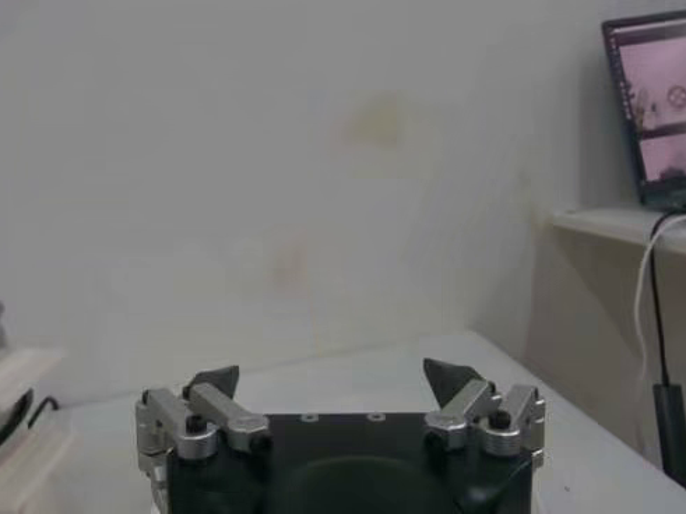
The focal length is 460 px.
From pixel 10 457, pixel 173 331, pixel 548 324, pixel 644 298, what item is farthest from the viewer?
pixel 548 324

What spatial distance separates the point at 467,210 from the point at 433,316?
0.167 metres

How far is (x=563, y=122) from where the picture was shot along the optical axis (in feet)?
2.308

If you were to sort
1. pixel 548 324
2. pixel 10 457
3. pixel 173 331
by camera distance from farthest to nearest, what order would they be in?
1. pixel 548 324
2. pixel 173 331
3. pixel 10 457

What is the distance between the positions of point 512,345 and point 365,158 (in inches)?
15.03

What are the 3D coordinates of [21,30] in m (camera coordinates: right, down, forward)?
(-0.384, -0.272, 0.524)

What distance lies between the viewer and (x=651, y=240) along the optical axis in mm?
513

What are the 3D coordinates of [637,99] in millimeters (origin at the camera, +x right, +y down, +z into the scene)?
(402, -215, 658)

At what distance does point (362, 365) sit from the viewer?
0.645m

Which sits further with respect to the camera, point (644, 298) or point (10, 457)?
point (644, 298)

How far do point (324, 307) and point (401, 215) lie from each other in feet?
0.569

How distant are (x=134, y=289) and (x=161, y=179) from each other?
15.5 cm

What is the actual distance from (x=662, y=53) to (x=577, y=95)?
114 millimetres

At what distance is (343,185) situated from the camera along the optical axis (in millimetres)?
646

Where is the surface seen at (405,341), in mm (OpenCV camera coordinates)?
(94, 128, 706)

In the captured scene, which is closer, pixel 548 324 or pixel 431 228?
pixel 431 228

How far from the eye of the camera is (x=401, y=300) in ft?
2.287

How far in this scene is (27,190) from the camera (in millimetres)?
556

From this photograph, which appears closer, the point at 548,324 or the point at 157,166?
the point at 157,166

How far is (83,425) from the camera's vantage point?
1.865 feet

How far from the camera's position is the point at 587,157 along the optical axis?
0.723 m

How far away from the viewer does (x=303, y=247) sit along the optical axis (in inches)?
25.59

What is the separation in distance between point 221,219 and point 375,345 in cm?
29.4
